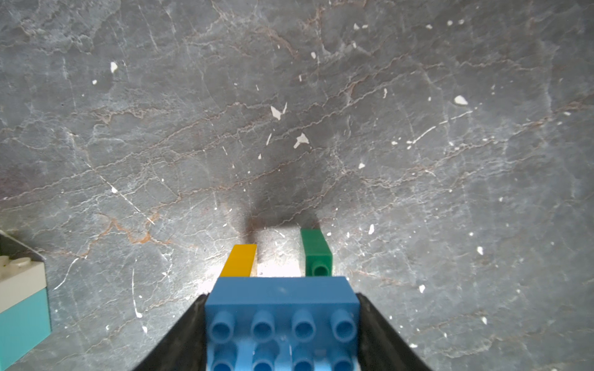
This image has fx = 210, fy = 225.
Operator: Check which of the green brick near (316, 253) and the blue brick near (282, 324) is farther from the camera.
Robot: The green brick
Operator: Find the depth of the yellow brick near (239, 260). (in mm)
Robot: Roughly 120 millimeters
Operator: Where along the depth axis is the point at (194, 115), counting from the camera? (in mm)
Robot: Roughly 142 millimeters
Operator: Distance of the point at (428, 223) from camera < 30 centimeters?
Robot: Yep
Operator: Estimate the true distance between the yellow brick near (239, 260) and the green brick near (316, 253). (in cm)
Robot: Roughly 4.4 centimeters
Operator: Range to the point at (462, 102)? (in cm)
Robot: Roughly 14.2 centimeters
